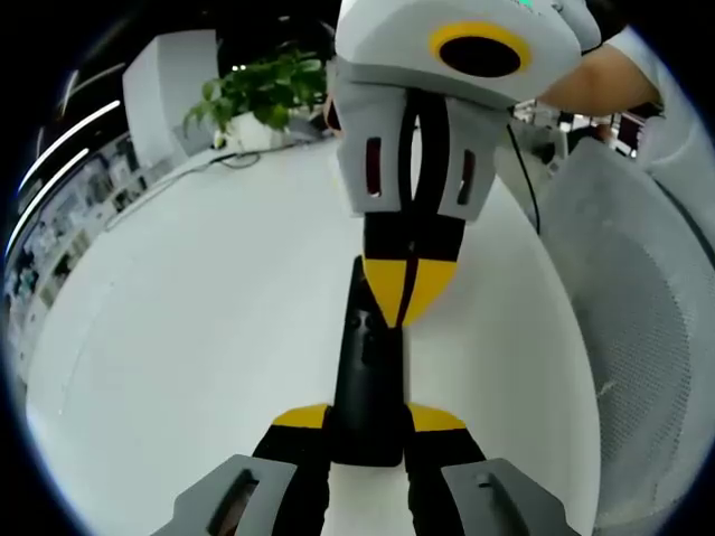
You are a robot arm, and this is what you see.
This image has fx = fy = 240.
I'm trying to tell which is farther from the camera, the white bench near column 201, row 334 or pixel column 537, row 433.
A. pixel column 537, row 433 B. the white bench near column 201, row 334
B
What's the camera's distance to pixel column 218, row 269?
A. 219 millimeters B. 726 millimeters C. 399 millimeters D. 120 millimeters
A
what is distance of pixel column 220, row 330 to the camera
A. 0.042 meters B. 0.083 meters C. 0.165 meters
C
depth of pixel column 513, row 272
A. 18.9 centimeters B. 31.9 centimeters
A
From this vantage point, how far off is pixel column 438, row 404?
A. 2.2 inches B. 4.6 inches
B
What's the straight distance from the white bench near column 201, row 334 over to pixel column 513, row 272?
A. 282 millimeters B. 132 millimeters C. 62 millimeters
A
